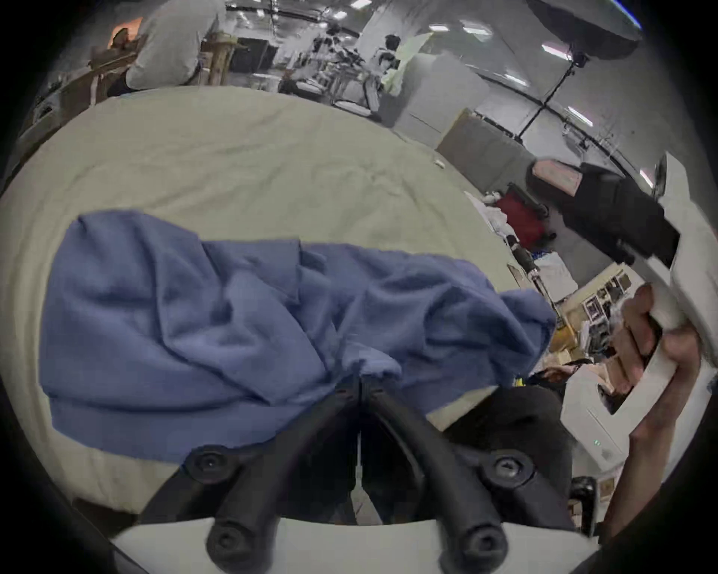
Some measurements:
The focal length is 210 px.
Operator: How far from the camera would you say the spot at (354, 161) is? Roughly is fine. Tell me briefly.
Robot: 14 inches from the camera.
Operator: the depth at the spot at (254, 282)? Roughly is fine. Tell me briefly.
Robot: Estimated at 5 inches.
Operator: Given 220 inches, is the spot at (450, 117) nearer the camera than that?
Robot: Yes
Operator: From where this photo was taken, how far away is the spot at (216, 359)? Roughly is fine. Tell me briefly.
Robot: I'd say 4 inches.
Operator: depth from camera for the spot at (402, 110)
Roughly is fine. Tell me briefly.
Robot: It's 91 inches away.
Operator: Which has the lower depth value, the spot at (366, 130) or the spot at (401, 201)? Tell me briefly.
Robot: the spot at (401, 201)
